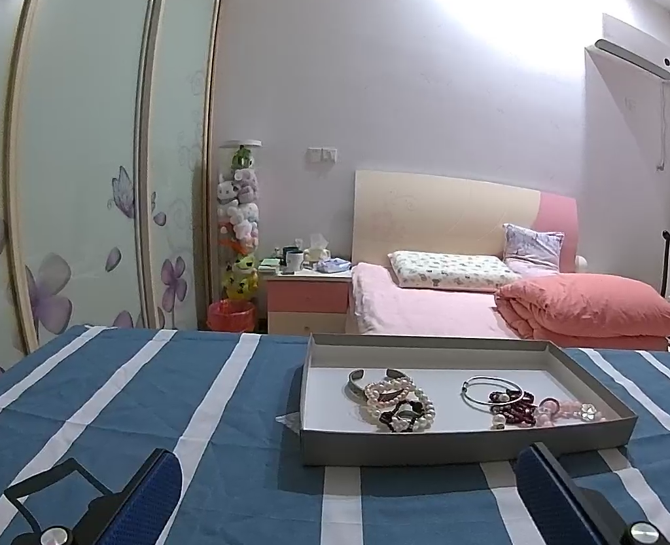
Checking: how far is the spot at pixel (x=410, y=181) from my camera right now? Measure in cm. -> Its depth is about 230.3 cm.
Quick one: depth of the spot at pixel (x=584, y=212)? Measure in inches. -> I'd estimate 93.7 in.
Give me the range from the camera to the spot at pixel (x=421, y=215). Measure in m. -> That's 2.323 m.
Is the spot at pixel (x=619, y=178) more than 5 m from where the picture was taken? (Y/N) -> N
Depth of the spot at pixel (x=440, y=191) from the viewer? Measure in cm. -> It's 230.8 cm away.
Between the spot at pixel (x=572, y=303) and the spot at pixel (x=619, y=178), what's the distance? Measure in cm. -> Close to 183.3 cm.
